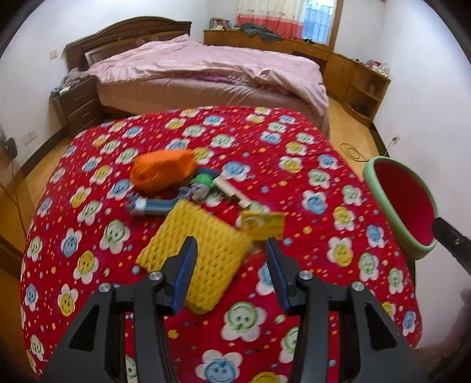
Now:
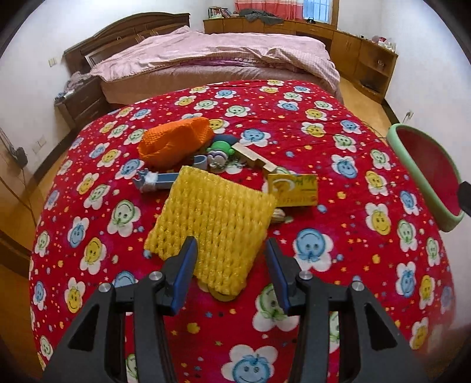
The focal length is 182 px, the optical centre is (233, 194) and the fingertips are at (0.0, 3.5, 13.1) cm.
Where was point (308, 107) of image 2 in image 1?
[290, 139]
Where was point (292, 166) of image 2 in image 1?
[265, 202]
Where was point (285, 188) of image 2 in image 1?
[255, 225]
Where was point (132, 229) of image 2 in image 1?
[122, 247]
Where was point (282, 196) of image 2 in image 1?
[252, 231]
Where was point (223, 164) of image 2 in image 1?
[204, 196]
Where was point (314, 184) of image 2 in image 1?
[281, 222]
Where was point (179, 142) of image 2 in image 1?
[167, 174]
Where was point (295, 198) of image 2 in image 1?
[263, 234]
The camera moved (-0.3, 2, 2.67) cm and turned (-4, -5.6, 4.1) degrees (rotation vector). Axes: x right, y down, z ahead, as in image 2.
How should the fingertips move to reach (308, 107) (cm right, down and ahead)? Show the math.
Match in image 1: (290, 139)
Lens distortion: too large to triangulate
Estimated depth ≈ 26.5 cm
Right of the camera ≈ 12.9 cm
Down from the camera ≈ -15.0 cm
Offset = (right, down, depth) - fingertips = (12.9, -15.0, 26.5) - (0.0, 3.5, 13.1) = (12.9, -18.5, 13.4) cm
Between the fingers? no
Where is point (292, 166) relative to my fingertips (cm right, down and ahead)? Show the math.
Match in image 1: (265, 202)
Lens distortion: small
Corrected for the turn = (265, 202) rotated by (4, 5.6, -4.1) degrees = (284, 186)
Disparity in y = 186 - 166 = 20 px
Pixels from centre = 186 - 194 = -8 px
Depth = (focal length · move down - pixels from centre · move ahead) / disparity = (182 · 2 - (-8) · 2.67) / 20 = (364 - (-21.36)) / 20 = 385.36 / 20 = 19.3 cm
Right of the camera ≈ 6.5 cm
Down from the camera ≈ -3.1 cm
Offset = (right, down, depth) - fingertips = (6.5, -3.1, 19.3) - (0.0, 3.5, 13.1) = (6.5, -6.6, 6.2) cm
Between the fingers? no
